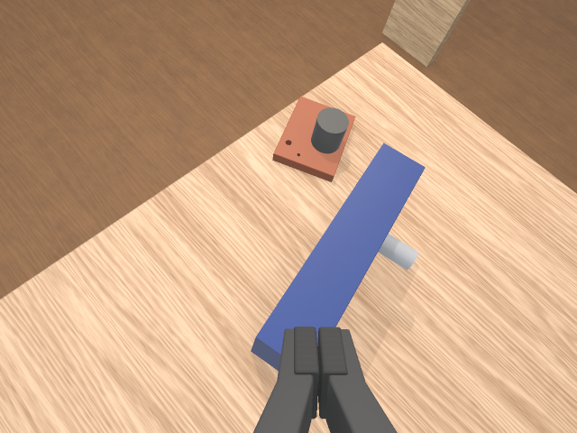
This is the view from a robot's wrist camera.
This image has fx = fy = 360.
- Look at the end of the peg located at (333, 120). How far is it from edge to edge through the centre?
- 0.035 metres
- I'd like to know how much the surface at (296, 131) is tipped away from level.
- 0°
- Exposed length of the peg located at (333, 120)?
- 0.038 metres
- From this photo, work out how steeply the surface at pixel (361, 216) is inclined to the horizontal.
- 0°
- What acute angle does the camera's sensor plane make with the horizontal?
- 26°
